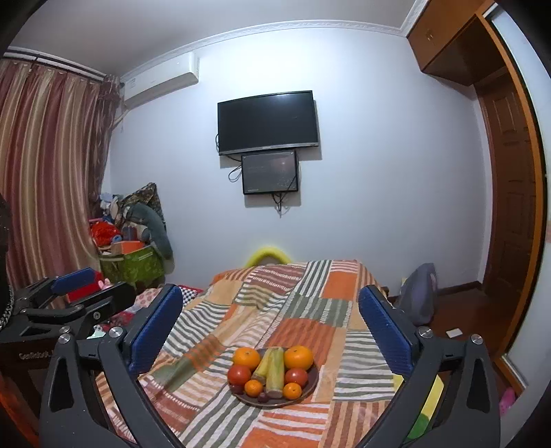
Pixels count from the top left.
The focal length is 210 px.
<question>How much is the distance from the surface at 144,165 to the surface at 268,82? Tell me briefly.</question>
<answer>Approximately 4.3 feet.</answer>
<question>Any idea how far the surface at 160,63 is from the surface at 208,246? Tell me briefly.</question>
<answer>About 6.1 feet apart.</answer>
<question>Find the depth of the surface at 214,78. Answer in a sentence.</question>
<answer>I'd estimate 4.7 feet.</answer>
<question>What's the depth to the surface at 144,165? Tell me briefly.</question>
<answer>About 5.5 feet.</answer>
